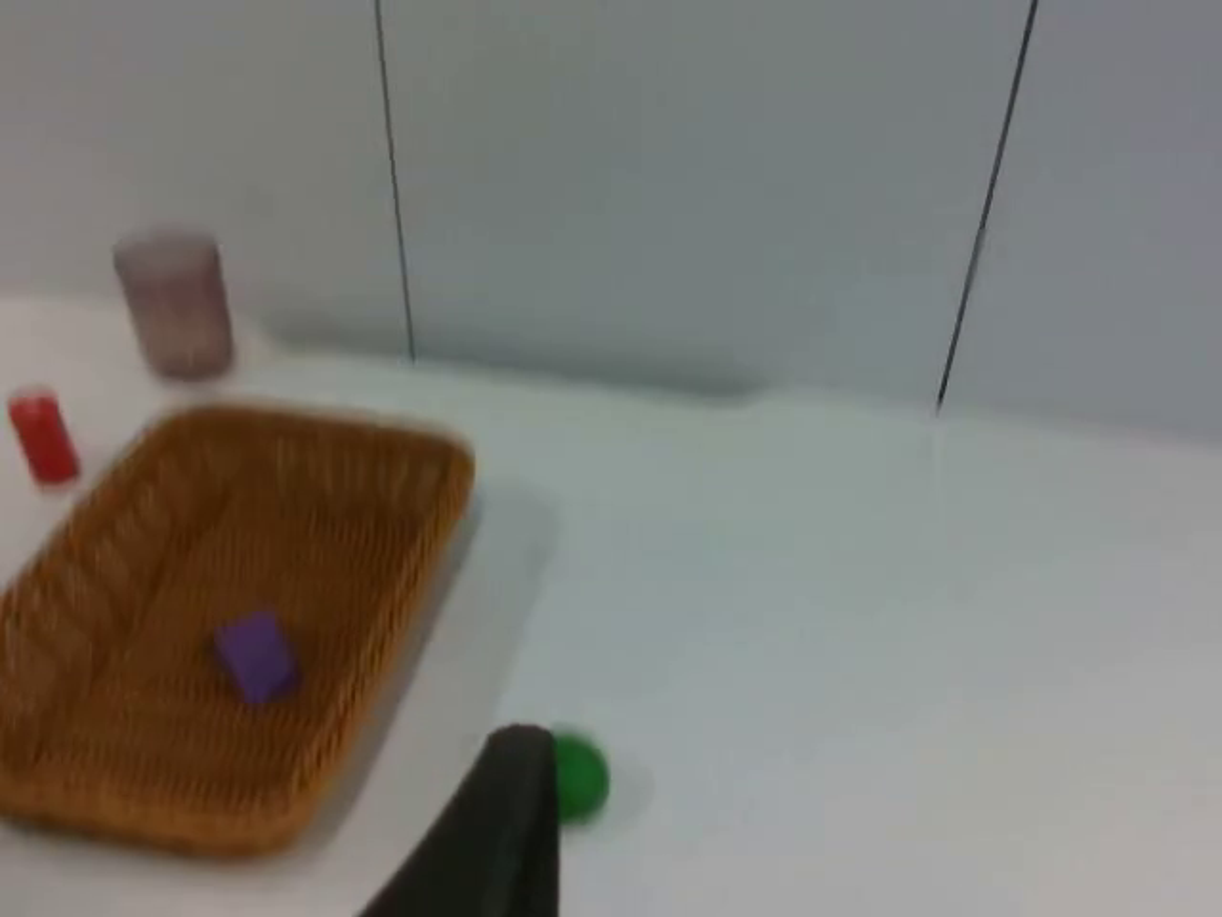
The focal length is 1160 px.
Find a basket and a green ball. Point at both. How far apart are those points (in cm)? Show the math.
Basket: pixel (401, 574), depth ≈ 59.1 cm
Green ball: pixel (577, 776), depth ≈ 52.3 cm
Gap in the image plane ≈ 12.5 cm
Depth gap = 59.1 − 52.3 = 6.8 cm
Total distance = √(gap in the image plane² + depth gap²) = √(12.5² + 6.8²) = 14.2 cm
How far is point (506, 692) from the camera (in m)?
0.608
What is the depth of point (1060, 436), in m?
0.829
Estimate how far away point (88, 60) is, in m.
0.811
